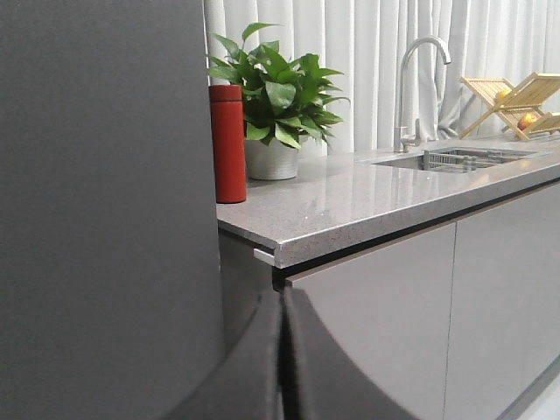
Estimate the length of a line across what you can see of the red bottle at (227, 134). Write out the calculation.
True size ≈ 24.0 cm
Opposite edges: (225, 85), (232, 202)
Size in the image = sqrt((232 - 225)^2 + (202 - 85)^2) = 117 px
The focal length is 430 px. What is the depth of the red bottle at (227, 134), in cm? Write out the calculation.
Distance from the camera = focal length * true size / size in the image = 430 * 24.0 / 117 = 88.2 cm
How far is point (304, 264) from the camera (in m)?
0.708
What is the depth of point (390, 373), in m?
0.913
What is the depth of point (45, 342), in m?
0.446
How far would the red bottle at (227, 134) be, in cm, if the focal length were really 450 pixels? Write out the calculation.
Distance from the camera = focal length * true size / size in the image = 450 * 24.0 / 117 = 92.3 cm
